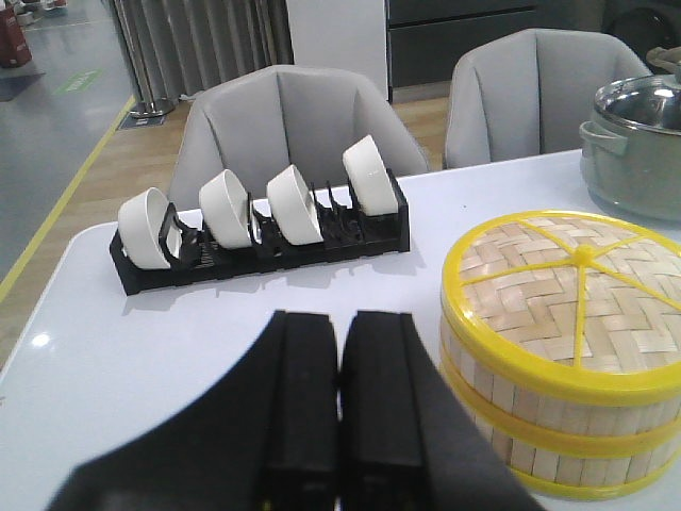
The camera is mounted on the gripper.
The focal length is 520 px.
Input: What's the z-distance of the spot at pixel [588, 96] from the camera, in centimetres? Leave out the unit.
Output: 108.3
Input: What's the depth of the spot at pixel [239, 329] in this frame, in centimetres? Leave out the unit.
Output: 64.6
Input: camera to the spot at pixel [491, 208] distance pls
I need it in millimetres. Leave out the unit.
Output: 827
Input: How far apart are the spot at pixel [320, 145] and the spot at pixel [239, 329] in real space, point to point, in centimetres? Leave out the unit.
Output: 50.0
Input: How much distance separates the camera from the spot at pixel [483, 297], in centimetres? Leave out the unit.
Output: 42.9
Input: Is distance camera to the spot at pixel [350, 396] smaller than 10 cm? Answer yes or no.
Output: yes
